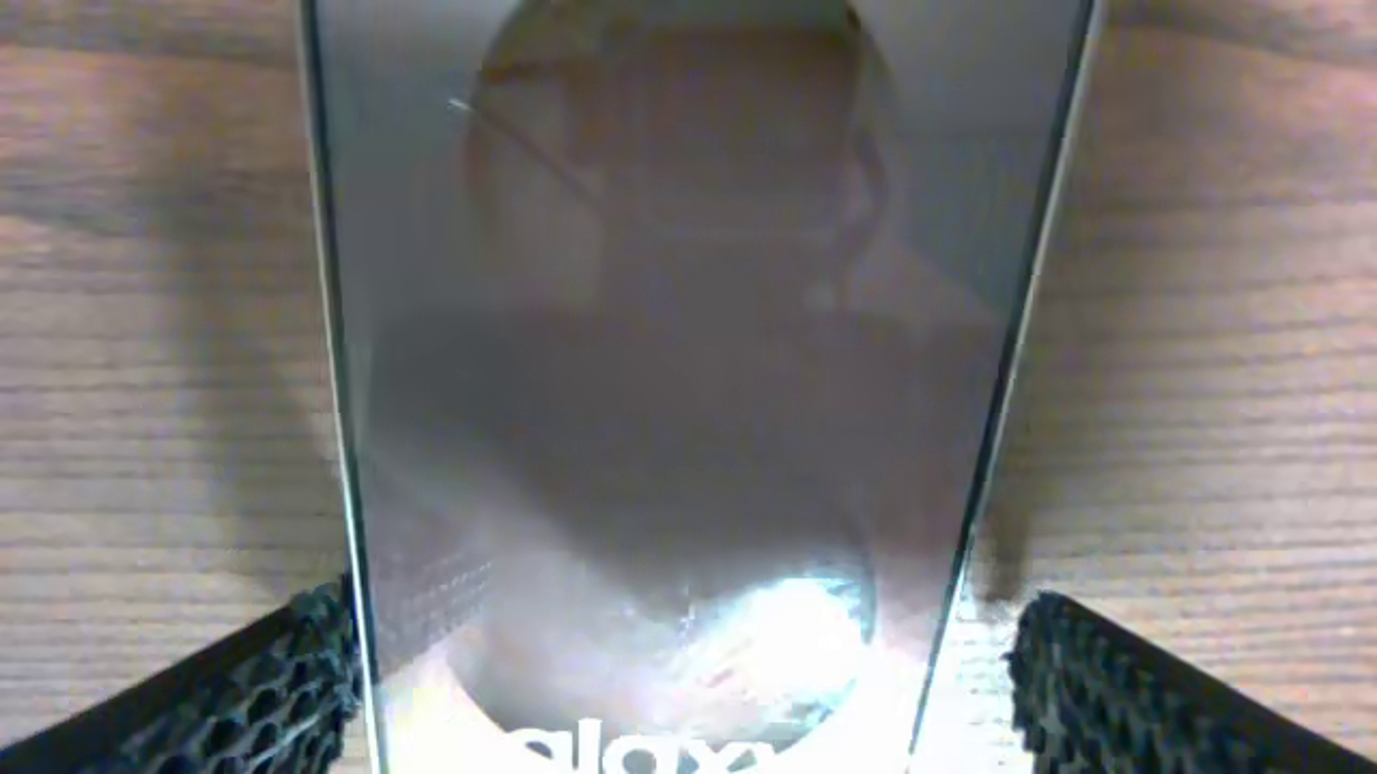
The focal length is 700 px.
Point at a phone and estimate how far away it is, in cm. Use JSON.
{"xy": [685, 207], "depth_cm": 8.0}
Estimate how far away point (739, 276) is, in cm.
8.3
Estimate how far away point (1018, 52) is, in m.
0.076
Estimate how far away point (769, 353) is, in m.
0.086
